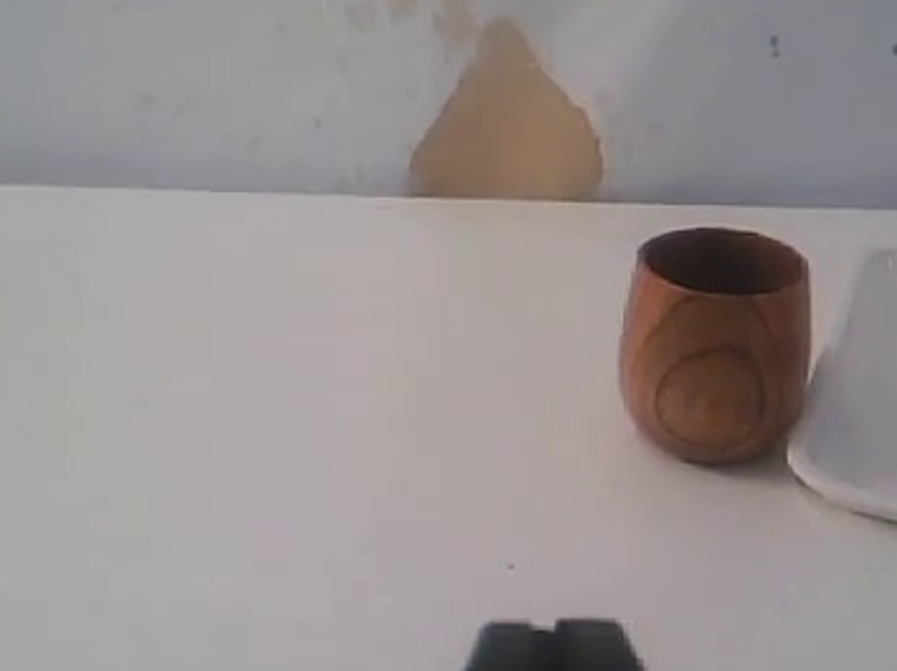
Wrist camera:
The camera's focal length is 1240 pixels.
0.09 m wide hole, the wooden cup pass or not
A: No
B: Yes
B: Yes
